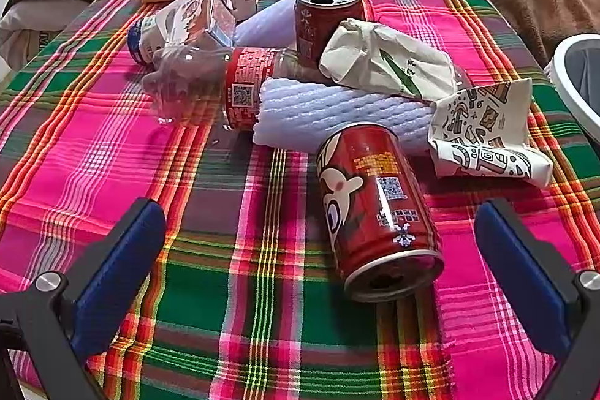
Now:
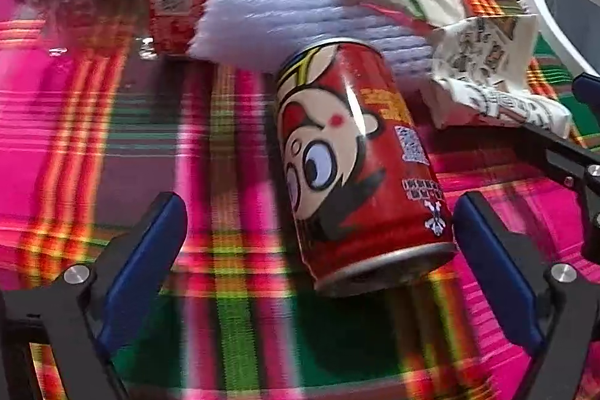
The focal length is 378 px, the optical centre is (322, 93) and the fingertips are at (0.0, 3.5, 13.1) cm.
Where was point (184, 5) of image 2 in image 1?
[249, 100]
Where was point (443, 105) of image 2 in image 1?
[436, 160]
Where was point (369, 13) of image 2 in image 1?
[377, 99]
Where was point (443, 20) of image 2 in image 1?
[437, 95]
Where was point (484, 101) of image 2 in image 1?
[466, 157]
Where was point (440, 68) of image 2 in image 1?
[434, 133]
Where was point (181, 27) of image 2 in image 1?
[248, 115]
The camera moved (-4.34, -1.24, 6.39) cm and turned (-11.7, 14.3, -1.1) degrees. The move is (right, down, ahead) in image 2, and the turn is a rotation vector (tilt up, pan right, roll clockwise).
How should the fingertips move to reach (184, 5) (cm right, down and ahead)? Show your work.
Match in image 1: (249, 100)
Lens distortion: too large to triangulate
Depth by eye: about 14.2 cm
Right of the camera: about -5.6 cm
Down from the camera: about -3.6 cm
From the fingertips = (right, down, depth) - fingertips = (-5.6, -3.6, 14.2) - (0.0, 3.5, 13.1) = (-5.6, -7.1, 1.1) cm
Would the fingertips close on that exact spot? no
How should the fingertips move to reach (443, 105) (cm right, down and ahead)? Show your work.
Match in image 1: (436, 160)
Lens distortion: small
Corrected for the turn = (436, 160) rotated by (11.7, -14.3, 1.1) degrees = (337, 82)
Disparity in x = 337 - 443 = -106 px
Pixels from centre = 337 - 322 = 15 px
Depth = (focal length * move right - pixels from centre * move ahead) / disparity = (378 * (-4.34) - 15 * 6.39) / (-106) = (-1640.52 - 95.85) / (-106) = -1736.37 / (-106) = 16.4 cm
Right of the camera: about 5.4 cm
Down from the camera: about 0.5 cm
From the fingertips = (right, down, depth) - fingertips = (5.4, 0.5, 16.4) - (0.0, 3.5, 13.1) = (5.4, -3.0, 3.3) cm
Would the fingertips close on that exact spot? no
